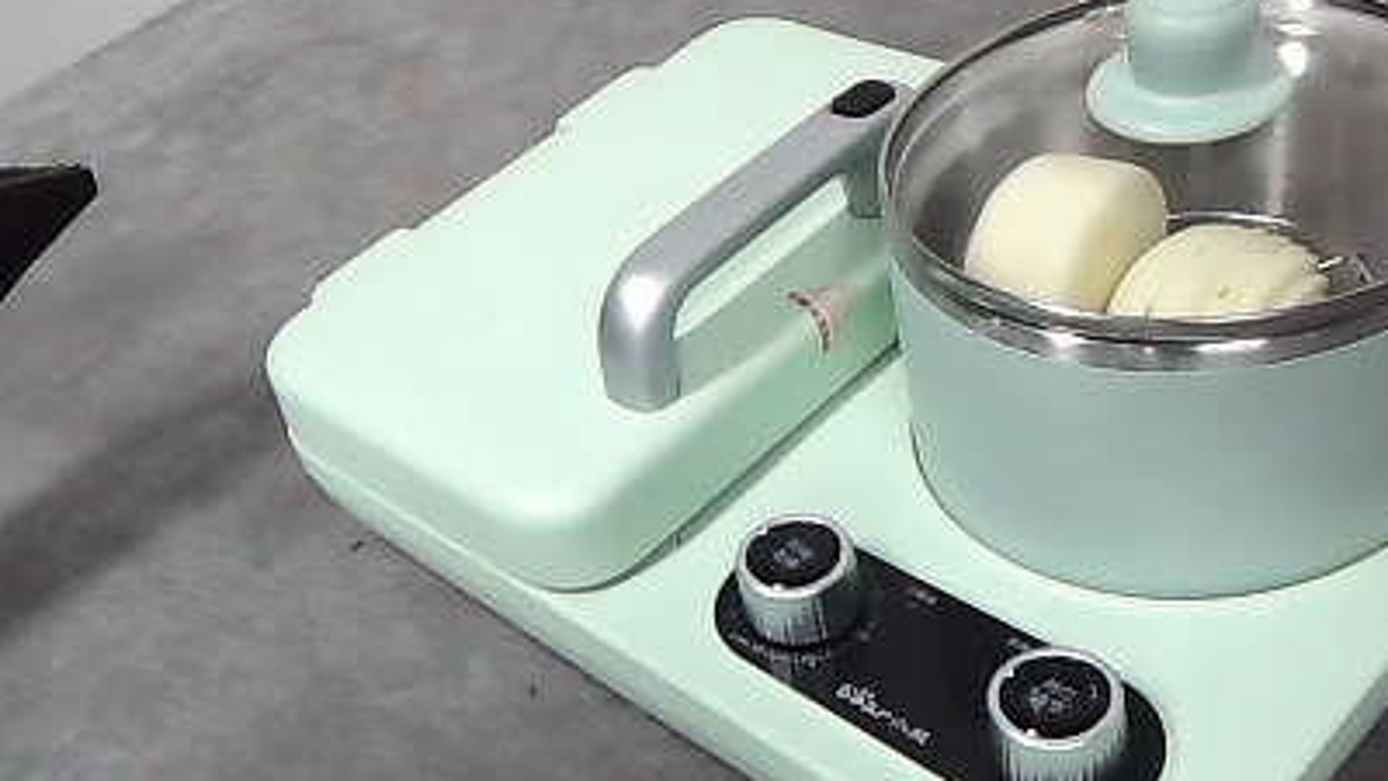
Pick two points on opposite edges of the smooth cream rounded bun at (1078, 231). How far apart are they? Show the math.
True size ≈ 4.7 cm
Endpoints: (981, 211), (1151, 246)
Apparent size = sqrt((1151 - 981)^2 + (246 - 211)^2) = 174 px
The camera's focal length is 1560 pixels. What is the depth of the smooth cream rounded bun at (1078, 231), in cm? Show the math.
Depth = focal length * true size / apparent size = 1560 * 4.7 / 174 = 42.1 cm
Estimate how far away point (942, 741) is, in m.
0.398
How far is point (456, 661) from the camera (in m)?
0.529
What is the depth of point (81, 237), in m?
0.779
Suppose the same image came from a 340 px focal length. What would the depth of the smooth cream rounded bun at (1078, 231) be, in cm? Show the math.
Depth = focal length * true size / apparent size = 340 * 4.7 / 174 = 9.2 cm
